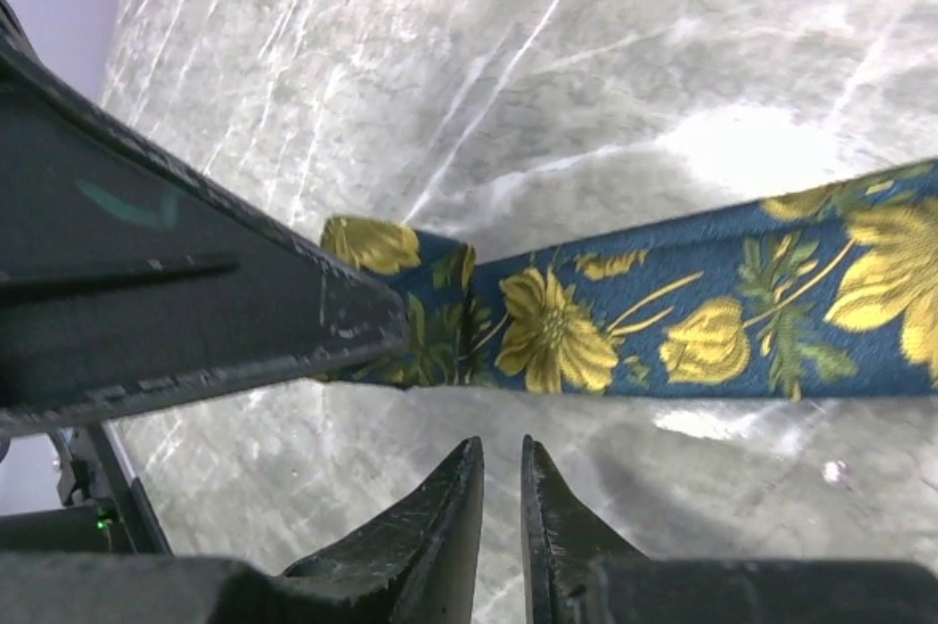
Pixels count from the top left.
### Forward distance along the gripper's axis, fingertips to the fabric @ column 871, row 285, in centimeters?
1.0 cm

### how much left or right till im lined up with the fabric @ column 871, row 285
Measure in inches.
2.9 in to the right

